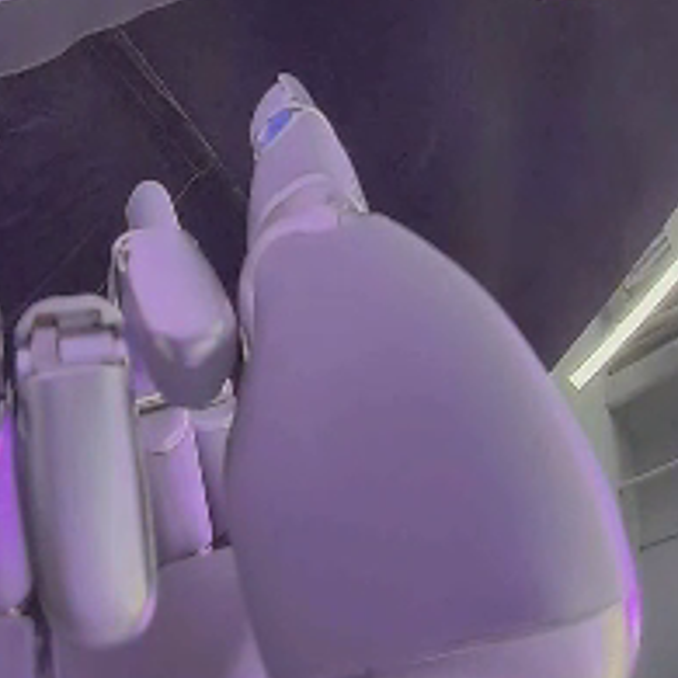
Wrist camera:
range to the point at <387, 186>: 1071 mm
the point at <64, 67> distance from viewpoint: 749 mm
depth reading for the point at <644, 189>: 1069 mm
